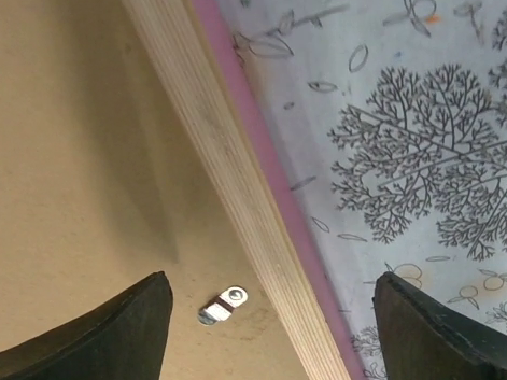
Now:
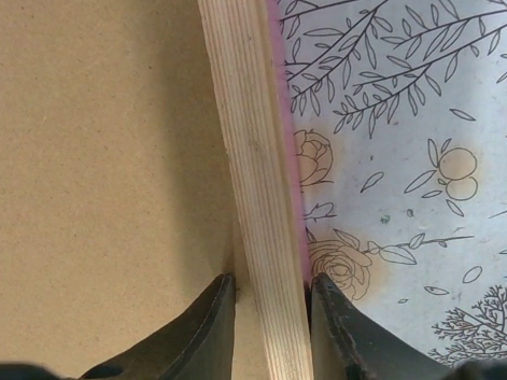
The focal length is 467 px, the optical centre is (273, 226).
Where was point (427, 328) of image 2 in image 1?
[324, 137]
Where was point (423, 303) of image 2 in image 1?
[312, 105]
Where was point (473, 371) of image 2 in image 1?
on the gripper
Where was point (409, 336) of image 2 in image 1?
[306, 150]
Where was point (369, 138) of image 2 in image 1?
out of view
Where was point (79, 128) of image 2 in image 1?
out of view
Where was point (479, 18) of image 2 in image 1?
out of view
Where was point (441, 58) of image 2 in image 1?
out of view
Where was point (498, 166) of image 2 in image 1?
out of view
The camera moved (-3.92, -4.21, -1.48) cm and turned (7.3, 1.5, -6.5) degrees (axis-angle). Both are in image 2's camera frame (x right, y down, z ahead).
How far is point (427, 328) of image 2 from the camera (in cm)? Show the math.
Match in image 1: (324, 137)
Lens distortion: small
With the camera's turn undone = (324, 137) rotated by (-7.3, -1.5, 6.5) degrees = (317, 203)
Disparity in y = 203 - 328 = -125 px
Pixels from centre = 203 - 226 = -23 px
Depth = (focal length · move down - pixels from centre · move ahead) / disparity = (467 · (-4.21) - (-23) · (-1.48)) / (-125) = (-1966.07 - 34.04) / (-125) = -2000.11 / (-125) = 16.0 cm
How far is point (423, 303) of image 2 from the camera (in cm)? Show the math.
Match in image 1: (312, 105)
Lens distortion: small
With the camera's turn undone = (312, 105) rotated by (-7.3, -1.5, 6.5) degrees = (309, 171)
Disparity in y = 171 - 303 = -132 px
Pixels from centre = 171 - 226 = -55 px
Depth = (focal length · move down - pixels from centre · move ahead) / disparity = (467 · (-4.21) - (-55) · (-1.48)) / (-132) = (-1966.07 - 81.4) / (-132) = -2047.47 / (-132) = 15.5 cm
